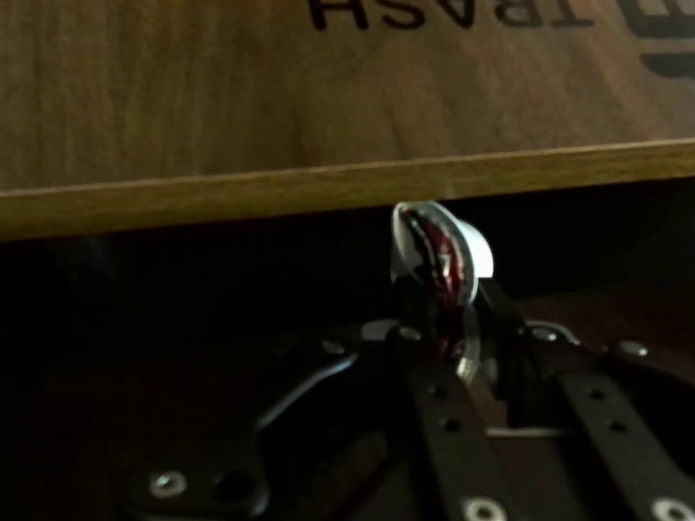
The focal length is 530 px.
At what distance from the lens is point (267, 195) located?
0.121 meters

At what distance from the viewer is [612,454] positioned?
0.080 metres

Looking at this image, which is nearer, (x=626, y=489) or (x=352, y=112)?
(x=626, y=489)

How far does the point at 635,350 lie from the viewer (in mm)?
119

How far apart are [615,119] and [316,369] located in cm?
10.2

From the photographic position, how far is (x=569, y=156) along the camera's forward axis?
5.33 inches

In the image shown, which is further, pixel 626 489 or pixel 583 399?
pixel 583 399

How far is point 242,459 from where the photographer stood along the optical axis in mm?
88

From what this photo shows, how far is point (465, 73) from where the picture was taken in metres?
0.137

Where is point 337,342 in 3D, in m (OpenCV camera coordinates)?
(-0.002, 0.019, 0.120)

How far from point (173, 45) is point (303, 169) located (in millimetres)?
43

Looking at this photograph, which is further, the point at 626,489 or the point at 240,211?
the point at 240,211

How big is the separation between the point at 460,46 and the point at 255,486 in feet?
0.383

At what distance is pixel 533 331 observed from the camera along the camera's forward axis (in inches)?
5.07

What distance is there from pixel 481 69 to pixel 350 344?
0.259 ft

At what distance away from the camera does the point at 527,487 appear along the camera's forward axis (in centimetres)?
8.3

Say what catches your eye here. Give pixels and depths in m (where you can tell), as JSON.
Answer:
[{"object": "small white container", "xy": [436, 247]}, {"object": "wooden panel", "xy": [170, 108], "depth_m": 0.116}]

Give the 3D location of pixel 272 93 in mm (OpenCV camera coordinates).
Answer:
(-17, -39, 123)
